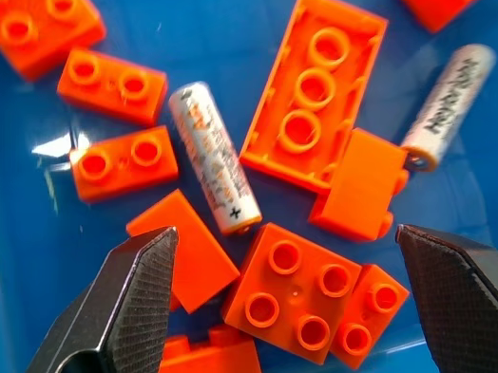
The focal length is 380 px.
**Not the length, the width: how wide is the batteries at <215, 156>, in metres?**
Approximately 0.015 m.

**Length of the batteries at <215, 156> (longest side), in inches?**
Estimated 2.0 in.

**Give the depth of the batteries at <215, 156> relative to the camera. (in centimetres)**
About 12.2 cm from the camera.

